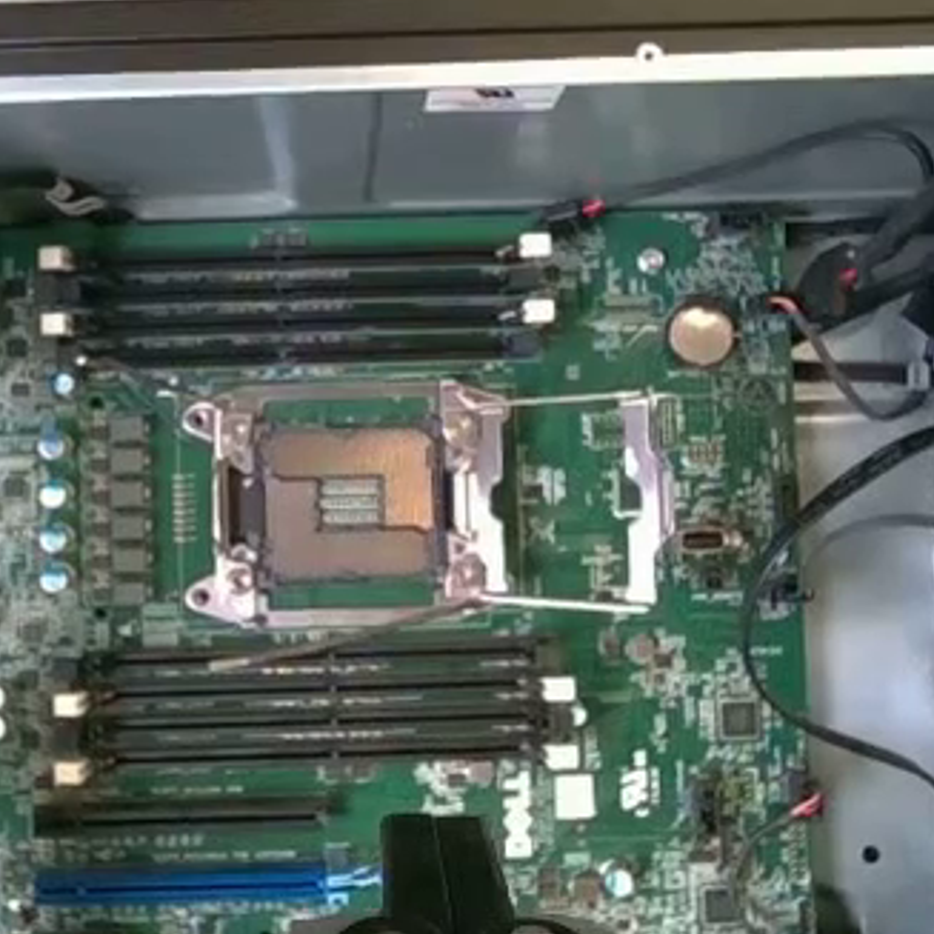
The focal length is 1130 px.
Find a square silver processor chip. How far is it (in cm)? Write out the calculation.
Position in the image: (358, 518)
Endpoints: (216, 506), (491, 502)
Span in pixels = sqrt((491 - 216)^2 + (506 - 502)^2) = 275 px
Real span: about 8.6 cm
Depth = focal length * real span / span in pixels = 1130 * 8.6 / 275 = 35.3 cm
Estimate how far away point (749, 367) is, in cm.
36.0
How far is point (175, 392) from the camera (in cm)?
36.0
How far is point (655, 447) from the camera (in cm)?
34.9
